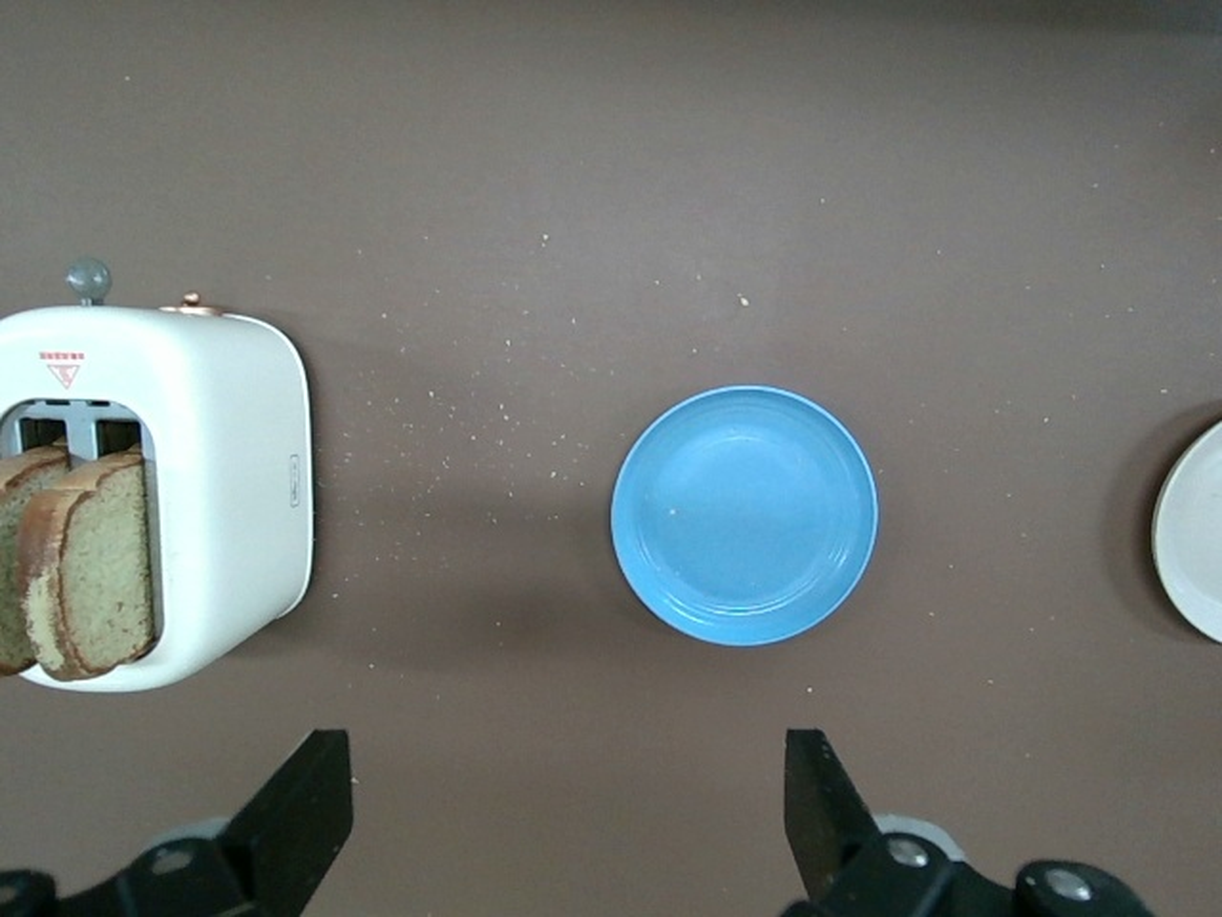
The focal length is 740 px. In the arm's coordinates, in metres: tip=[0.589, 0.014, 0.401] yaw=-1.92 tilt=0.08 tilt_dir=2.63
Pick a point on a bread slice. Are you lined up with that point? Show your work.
Bread slice: at (83, 539)
Going straight down, the gripper lands at: (610, 461)
Gap right in the picture ≈ -0.253 m
Gap up in the picture ≈ -0.002 m
Picture right, in the arm's axes = (cos(yaw), sin(yaw)) = (cos(-1.92), sin(-1.92)) = (-0.342, -0.940)
Picture up, in the arm's axes = (-sin(yaw), cos(yaw)) = (0.940, -0.342)
Move = gap right × picture right + gap up × picture up = -0.253 × (-0.342, -0.940) + (-0.002) × (0.940, -0.342) = (0.085, 0.239) m
Goal = tip + move = (0.589, 0.014) + (0.085, 0.239) = (0.674, 0.253) m
Length of the move = √(0.085² + 0.239²) = 0.254 m
Lined up (within 0.02 m)? 0.254 ≥ 0.02, so no
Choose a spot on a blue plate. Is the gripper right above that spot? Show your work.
Blue plate: at (745, 505)
Going straight down, the gripper lands at: (610, 461)
Gap right in the picture ≈ 0.102 m
Gap up in the picture ≈ -0.035 m
Picture right, in the arm's axes = (cos(yaw), sin(yaw)) = (cos(-1.92), sin(-1.92)) = (-0.342, -0.940)
Picture up, in the arm's axes = (-sin(yaw), cos(yaw)) = (0.940, -0.342)
Move = gap right × picture right + gap up × picture up = 0.102 × (-0.342, -0.940) + (-0.035) × (0.940, -0.342) = (-0.068, -0.084) m
Goal = tip + move = (0.589, 0.014) + (-0.068, -0.084) = (0.521, -0.070) m
Length of the move = √((-0.068)² + (-0.084)²) = 0.108 m
Lined up (within 0.02 m)? 0.108 ≥ 0.02, so no
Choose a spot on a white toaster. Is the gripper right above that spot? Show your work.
White toaster: at (197, 383)
Going straight down, the gripper lands at: (610, 461)
Gap right in the picture ≈ -0.228 m
Gap up in the picture ≈ 0.071 m
Picture right, in the arm's axes = (cos(yaw), sin(yaw)) = (cos(-1.92), sin(-1.92)) = (-0.342, -0.940)
Picture up, in the arm's axes = (-sin(yaw), cos(yaw)) = (0.940, -0.342)
Move = gap right × picture right + gap up × picture up = -0.228 × (-0.342, -0.940) + 0.071 × (0.940, -0.342) = (0.145, 0.190) m
Goal = tip + move = (0.589, 0.014) + (0.145, 0.190) = (0.734, 0.204) m
Length of the move = √(0.145² + 0.190²) = 0.239 m
Lined up (within 0.02 m)? 0.239 ≥ 0.02, so no
